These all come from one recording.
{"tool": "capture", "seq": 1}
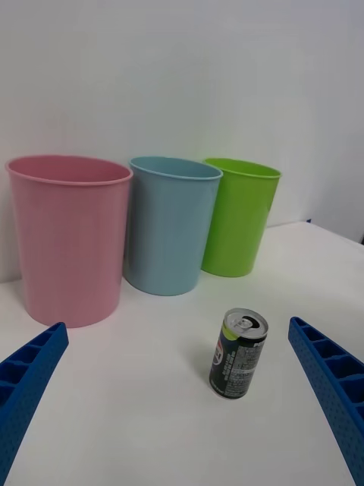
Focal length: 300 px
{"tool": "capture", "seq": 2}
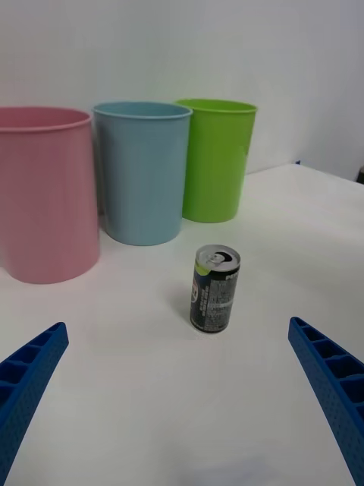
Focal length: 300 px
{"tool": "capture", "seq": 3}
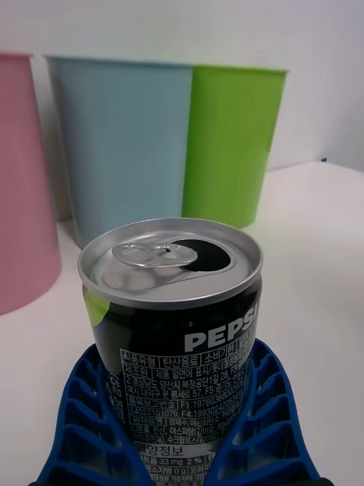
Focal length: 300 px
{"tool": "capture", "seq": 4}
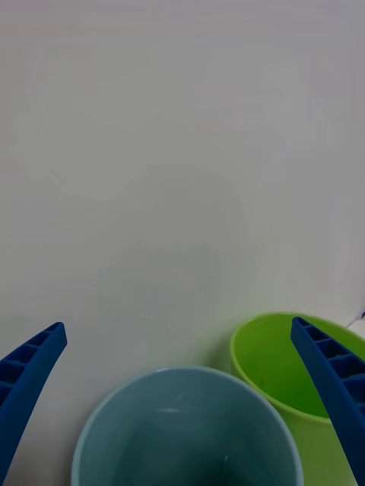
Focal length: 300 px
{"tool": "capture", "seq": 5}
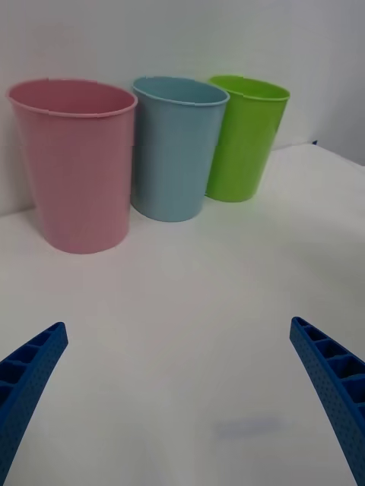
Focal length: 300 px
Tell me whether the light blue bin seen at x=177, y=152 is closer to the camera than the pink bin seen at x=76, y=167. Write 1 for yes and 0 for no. 0
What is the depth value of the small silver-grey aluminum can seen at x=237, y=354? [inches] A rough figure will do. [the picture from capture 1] 13 inches
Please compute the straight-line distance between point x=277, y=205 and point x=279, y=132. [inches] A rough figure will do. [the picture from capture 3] 9 inches
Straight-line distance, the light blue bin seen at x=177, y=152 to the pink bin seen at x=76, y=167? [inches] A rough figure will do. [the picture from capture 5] 7 inches
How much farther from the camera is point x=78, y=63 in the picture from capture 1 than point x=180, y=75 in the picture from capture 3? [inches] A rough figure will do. 6 inches
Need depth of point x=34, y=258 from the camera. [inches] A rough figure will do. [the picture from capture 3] 12 inches
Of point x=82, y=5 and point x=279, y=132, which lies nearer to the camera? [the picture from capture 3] point x=82, y=5
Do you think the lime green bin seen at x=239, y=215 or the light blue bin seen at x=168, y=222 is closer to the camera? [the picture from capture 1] the light blue bin
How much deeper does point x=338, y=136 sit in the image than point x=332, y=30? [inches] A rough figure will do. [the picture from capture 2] 12 inches
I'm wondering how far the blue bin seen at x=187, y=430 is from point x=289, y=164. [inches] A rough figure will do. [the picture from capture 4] 13 inches
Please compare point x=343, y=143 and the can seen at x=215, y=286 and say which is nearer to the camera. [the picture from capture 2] the can seen at x=215, y=286
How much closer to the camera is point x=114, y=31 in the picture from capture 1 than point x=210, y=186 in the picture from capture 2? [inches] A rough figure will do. 5 inches
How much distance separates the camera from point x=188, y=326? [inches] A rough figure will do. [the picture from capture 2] 15 inches
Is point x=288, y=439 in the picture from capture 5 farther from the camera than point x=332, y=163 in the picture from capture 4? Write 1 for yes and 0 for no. 0
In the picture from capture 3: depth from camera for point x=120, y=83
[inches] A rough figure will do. 11 inches
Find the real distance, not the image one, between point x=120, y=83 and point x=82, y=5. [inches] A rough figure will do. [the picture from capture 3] 7 inches
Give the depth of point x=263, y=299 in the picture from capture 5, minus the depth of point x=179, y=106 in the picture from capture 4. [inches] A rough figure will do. 8 inches
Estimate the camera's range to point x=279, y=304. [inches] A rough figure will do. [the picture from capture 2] 17 inches
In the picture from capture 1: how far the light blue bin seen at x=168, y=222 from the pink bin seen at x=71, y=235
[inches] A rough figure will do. 6 inches
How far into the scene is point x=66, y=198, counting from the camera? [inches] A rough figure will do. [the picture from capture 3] 18 inches
